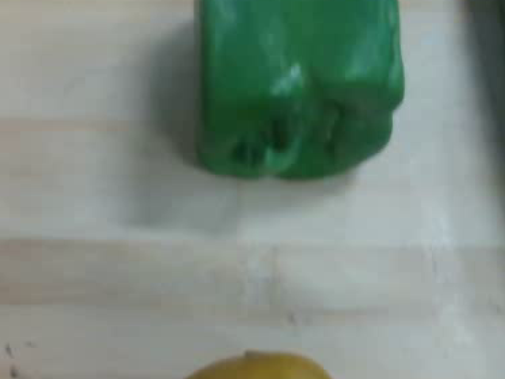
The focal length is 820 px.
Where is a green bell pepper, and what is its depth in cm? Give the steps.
Location: (299, 33)
Opposite edges: (201, 68), (402, 68)
Size in the image = 402 - 201 = 201 px
True size ≈ 5.9 cm
Depth = focal length × true size / size in the image = 820 × 5.9 / 201 = 24.1 cm
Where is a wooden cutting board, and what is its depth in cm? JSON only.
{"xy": [44, 263], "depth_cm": 28.6}
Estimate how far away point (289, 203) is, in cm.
29.1
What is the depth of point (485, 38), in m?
0.309
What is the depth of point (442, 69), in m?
0.305
